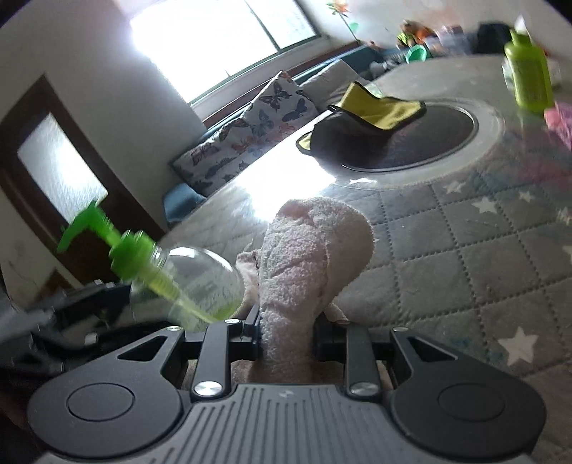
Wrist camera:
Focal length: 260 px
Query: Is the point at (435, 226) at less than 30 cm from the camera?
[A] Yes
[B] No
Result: A
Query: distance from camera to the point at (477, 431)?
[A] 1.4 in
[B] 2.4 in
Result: A
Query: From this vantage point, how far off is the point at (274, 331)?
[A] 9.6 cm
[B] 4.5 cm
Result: A
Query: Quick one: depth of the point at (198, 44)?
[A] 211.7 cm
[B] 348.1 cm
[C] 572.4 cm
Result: A
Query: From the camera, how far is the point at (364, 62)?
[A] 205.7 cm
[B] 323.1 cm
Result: A
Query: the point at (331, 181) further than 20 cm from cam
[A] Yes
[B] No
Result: A
